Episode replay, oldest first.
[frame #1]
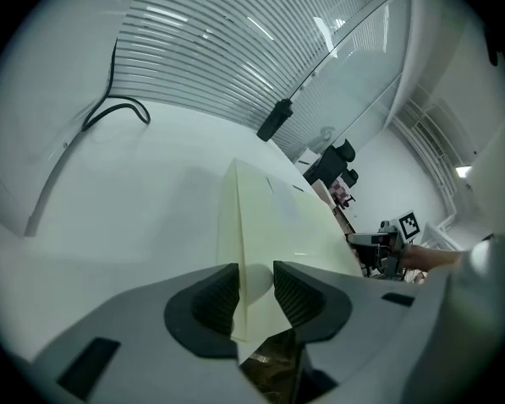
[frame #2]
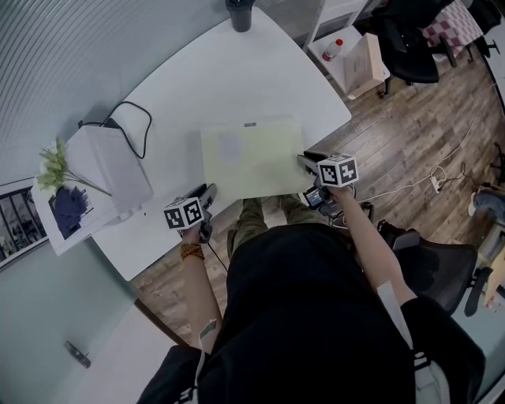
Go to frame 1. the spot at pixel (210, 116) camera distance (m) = 0.422
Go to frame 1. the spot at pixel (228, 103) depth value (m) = 0.436
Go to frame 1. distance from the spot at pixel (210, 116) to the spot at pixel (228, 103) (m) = 0.096
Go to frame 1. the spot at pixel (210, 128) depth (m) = 0.359
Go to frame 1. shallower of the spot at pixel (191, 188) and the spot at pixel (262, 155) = spot at pixel (191, 188)
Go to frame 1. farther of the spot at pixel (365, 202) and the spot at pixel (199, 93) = spot at pixel (365, 202)
